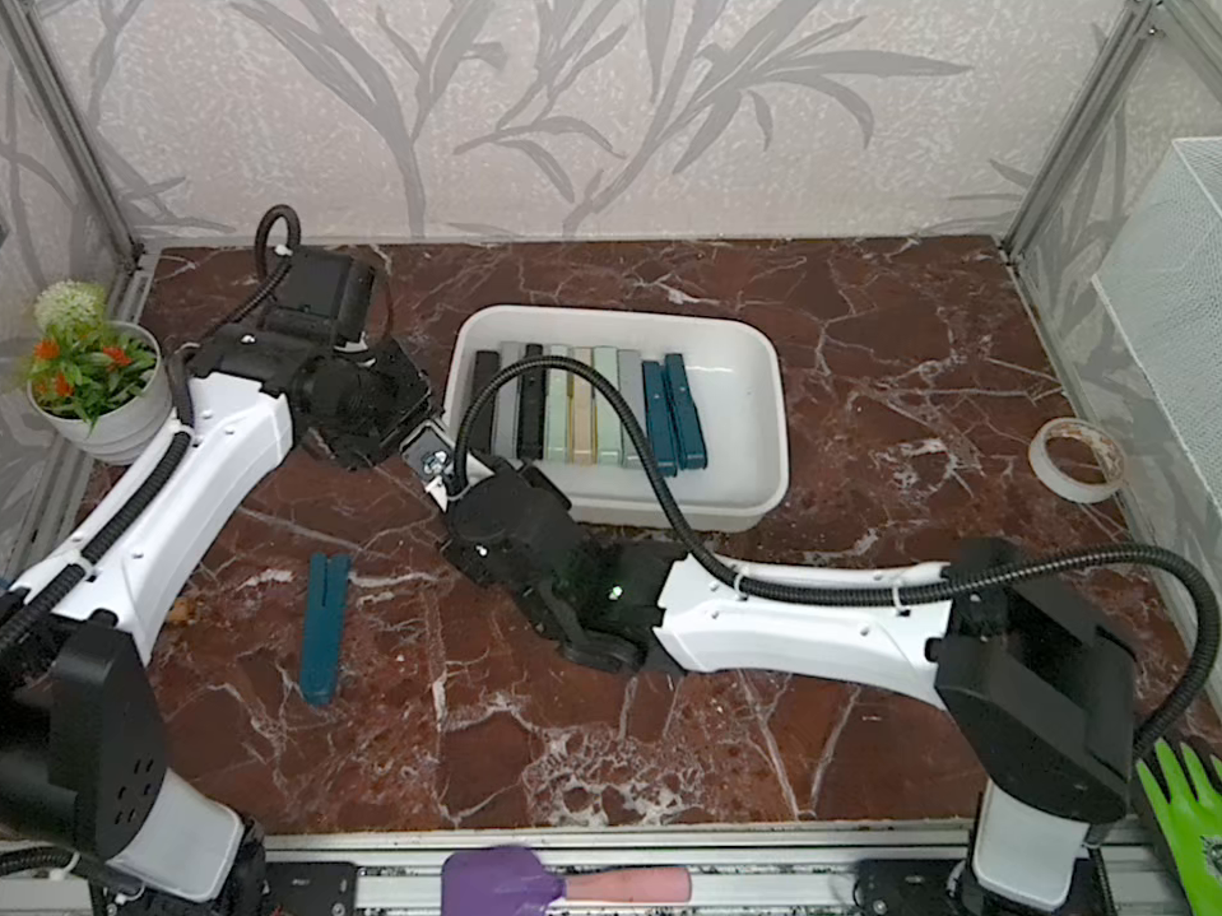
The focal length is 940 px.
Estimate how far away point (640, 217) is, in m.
1.250
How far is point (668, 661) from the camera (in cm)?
59.9
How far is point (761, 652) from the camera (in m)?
0.555
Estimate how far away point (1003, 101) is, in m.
1.110
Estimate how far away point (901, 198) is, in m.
1.230
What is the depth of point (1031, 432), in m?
1.040
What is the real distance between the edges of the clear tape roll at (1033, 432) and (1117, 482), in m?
0.099
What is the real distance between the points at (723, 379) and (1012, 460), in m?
0.322
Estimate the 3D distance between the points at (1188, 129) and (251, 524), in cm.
105.7
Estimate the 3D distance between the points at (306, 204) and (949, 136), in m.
0.818
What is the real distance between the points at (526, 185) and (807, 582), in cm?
75.8
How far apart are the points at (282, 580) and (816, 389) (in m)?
0.621
